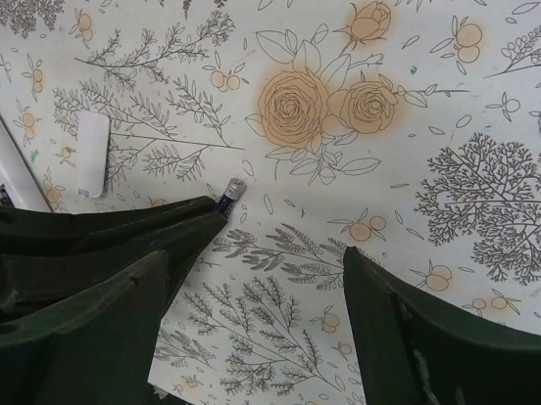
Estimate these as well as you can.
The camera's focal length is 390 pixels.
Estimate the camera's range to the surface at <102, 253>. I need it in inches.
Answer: Roughly 7.2 in.
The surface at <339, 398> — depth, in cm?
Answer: Roughly 24.5 cm.
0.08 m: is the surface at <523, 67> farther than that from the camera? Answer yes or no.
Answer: Yes.
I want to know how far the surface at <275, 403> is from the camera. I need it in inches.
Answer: Roughly 10.4 in.
